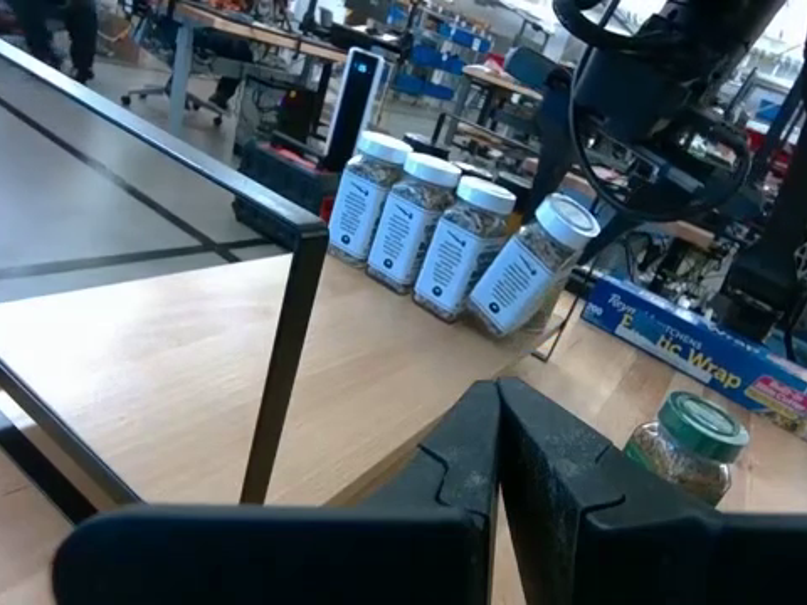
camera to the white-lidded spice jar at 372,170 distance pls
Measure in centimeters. 43.4 cm.
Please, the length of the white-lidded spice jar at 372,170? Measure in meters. Approximately 0.108 m.
